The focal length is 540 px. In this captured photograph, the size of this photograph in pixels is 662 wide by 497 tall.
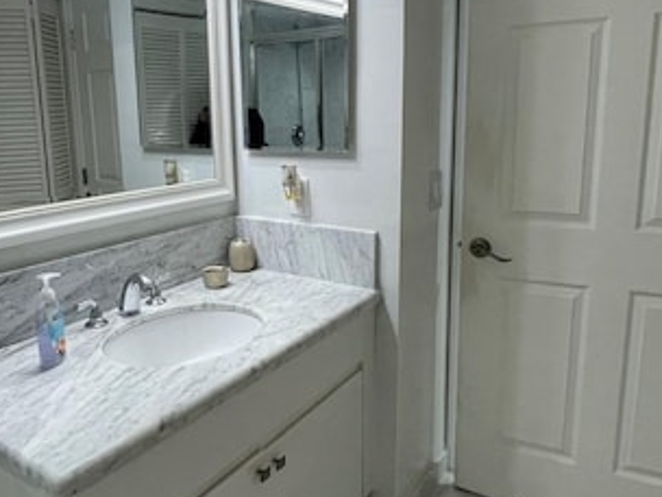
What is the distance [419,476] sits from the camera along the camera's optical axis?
6.31 ft

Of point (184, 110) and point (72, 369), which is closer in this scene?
point (72, 369)

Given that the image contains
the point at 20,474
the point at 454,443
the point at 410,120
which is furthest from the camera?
the point at 454,443

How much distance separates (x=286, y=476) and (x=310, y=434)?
0.11 m

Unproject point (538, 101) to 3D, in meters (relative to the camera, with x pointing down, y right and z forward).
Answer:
(-0.43, 0.58, 1.62)

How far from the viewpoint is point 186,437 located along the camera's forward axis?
39.3 inches

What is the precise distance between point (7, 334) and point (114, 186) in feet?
1.49

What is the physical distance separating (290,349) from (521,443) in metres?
1.07

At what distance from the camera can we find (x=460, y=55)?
1.71 metres

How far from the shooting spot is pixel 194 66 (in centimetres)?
159

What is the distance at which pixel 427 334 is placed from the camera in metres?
1.85

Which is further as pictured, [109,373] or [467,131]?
[467,131]

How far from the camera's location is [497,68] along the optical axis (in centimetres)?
165

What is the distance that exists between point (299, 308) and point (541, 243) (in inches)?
30.9

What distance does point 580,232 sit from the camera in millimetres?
1671

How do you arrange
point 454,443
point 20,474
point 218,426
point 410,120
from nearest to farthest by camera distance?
1. point 20,474
2. point 218,426
3. point 410,120
4. point 454,443

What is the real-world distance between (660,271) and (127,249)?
1469 mm

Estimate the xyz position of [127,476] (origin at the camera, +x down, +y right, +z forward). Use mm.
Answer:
(376, -346, 892)

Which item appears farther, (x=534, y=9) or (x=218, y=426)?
(x=534, y=9)

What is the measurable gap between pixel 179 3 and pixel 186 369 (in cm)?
106

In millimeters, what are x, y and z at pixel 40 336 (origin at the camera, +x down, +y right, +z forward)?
(182, -613, 1077)

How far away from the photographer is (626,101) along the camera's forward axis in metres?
1.54

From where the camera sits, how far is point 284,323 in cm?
134
